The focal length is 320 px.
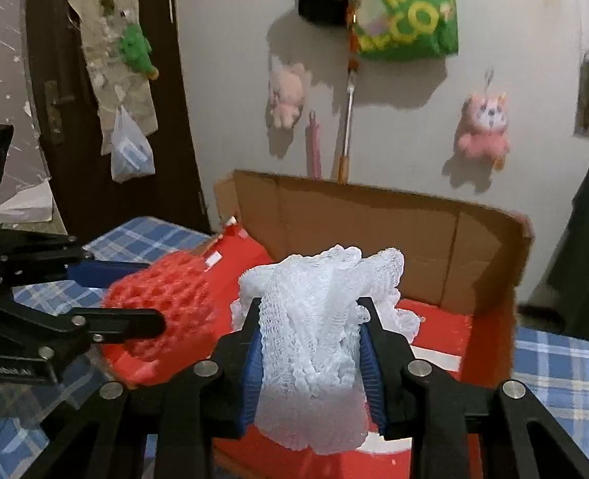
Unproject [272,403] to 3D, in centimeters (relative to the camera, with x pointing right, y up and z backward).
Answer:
(-0.8, -5.7, -10.2)

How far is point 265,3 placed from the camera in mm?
1056

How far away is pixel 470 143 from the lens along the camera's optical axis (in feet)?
2.89

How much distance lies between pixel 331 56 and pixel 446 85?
17.27 inches

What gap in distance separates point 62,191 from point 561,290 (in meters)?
2.09

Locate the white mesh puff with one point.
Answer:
(318, 361)

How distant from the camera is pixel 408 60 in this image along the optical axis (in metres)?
0.84

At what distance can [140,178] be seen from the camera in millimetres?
1415

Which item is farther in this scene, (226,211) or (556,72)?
(556,72)

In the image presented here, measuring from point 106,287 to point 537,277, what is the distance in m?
1.41

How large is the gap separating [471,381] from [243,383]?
27.0 centimetres

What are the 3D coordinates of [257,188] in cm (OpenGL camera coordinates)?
(-4.7, 6.5, -40.3)

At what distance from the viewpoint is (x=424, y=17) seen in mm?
668

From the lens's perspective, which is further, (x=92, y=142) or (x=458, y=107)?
(x=92, y=142)

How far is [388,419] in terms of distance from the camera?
65 millimetres

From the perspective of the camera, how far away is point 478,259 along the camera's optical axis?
291 mm

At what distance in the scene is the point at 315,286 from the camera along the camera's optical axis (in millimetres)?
116

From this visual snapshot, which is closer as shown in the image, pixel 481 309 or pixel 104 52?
pixel 481 309
